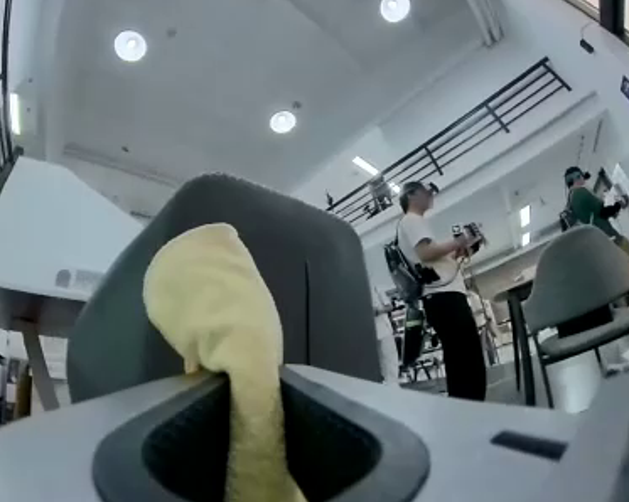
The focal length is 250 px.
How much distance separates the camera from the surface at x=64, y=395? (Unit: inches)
around 62.6 inches
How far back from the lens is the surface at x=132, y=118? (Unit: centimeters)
around 471.5 centimeters
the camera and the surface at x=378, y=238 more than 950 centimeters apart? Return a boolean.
false
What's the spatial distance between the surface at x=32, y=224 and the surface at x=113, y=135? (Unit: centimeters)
around 404.2 centimeters
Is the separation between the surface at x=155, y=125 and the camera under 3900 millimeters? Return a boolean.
false
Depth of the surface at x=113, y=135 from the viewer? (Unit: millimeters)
around 4883 millimeters
